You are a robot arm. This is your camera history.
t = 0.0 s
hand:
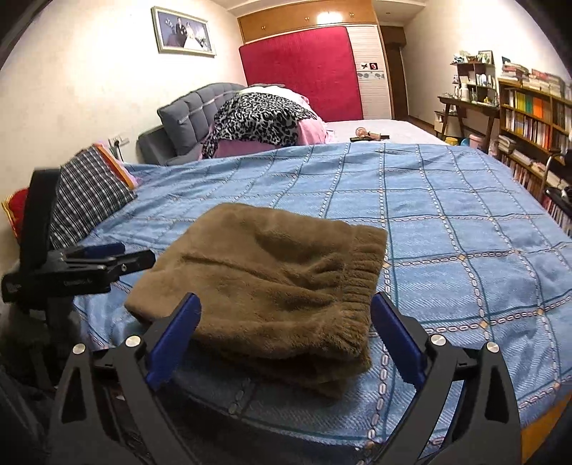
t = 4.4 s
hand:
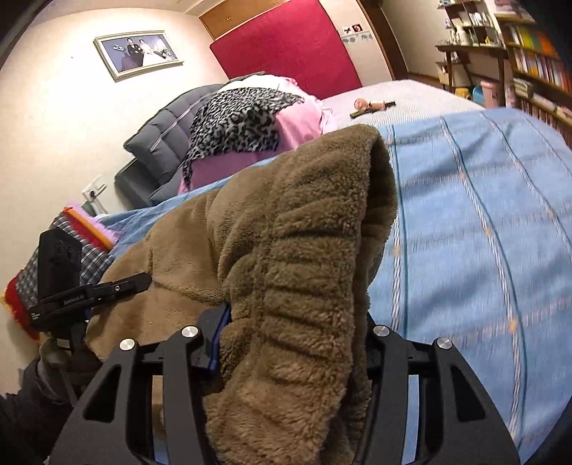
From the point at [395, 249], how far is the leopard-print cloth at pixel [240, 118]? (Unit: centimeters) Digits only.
87.0
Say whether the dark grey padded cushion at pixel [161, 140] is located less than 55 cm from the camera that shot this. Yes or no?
No
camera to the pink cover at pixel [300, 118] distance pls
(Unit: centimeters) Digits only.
91.8
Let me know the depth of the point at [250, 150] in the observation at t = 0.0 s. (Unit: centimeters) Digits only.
114.3
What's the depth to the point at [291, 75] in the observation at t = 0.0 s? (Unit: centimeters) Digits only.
276.2
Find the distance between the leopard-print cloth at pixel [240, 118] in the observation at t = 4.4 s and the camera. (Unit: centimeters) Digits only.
85.6
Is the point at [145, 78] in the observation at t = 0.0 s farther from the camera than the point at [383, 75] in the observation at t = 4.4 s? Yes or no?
No
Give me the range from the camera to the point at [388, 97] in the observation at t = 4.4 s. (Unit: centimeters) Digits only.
127.0
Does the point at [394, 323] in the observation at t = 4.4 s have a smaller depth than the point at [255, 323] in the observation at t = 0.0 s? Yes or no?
No
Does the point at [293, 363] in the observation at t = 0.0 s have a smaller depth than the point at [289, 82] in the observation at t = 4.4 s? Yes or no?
Yes
